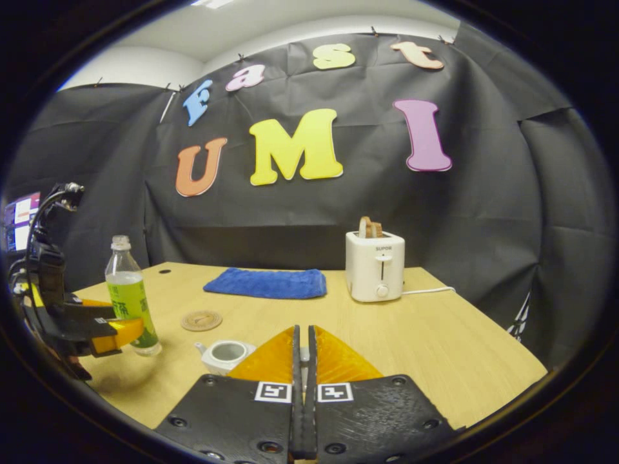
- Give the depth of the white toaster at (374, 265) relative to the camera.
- 42.8 cm
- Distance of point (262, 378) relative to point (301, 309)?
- 38.0 cm
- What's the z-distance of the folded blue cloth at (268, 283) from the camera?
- 56.1 cm
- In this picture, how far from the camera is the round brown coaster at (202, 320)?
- 34.9 cm
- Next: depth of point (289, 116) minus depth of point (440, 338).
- 44.3 cm
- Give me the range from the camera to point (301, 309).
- 43.5 cm
